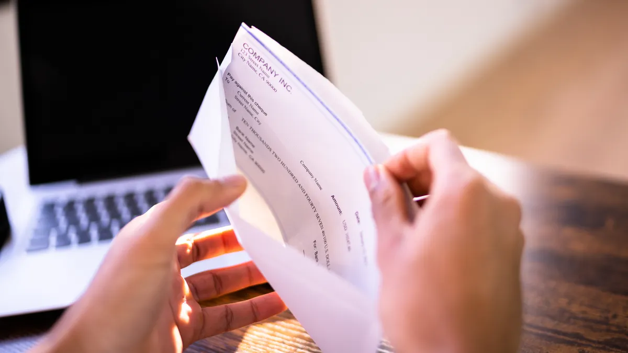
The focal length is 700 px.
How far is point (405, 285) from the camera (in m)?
0.394
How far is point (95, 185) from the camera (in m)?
0.758
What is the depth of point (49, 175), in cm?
75.4
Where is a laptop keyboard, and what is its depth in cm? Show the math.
Position in the image: (93, 218)
Endpoints: (32, 231), (217, 215)
Size in the image = sqrt((217 - 32)**2 + (231 - 215)**2) = 186 px
True size ~ 18.0 cm
Distance = focal length * true size / size in the image = 700 * 18.0 / 186 = 67.7 cm
